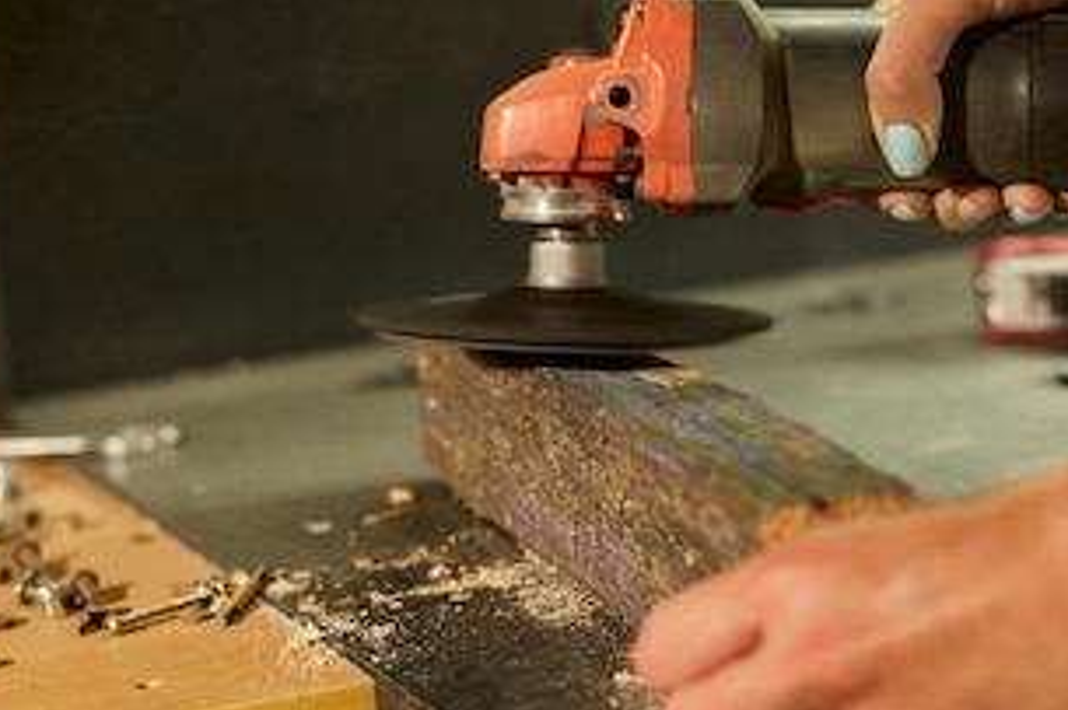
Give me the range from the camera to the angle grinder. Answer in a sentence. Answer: The range from the camera to the angle grinder is 967 mm.
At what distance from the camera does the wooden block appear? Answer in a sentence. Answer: The estimated depth of the wooden block from the camera is 898 mm.
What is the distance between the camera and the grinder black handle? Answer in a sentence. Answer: The z-distance from the camera to the grinder black handle is 963 mm.
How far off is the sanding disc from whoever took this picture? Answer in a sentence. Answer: Seen from the camera, the sanding disc lies at a depth of 990 mm.
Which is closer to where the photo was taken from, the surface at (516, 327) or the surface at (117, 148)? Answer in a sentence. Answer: Of the surface at (117, 148) and the surface at (516, 327), the one nearer the lens is the surface at (516, 327).
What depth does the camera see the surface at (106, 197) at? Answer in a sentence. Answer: Along the camera's viewing axis, the surface at (106, 197) is 1267 mm out.
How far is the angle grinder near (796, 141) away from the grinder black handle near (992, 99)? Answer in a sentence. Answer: The grinder black handle near (992, 99) lies at a distance from the angle grinder near (796, 141) of about 61 mm.
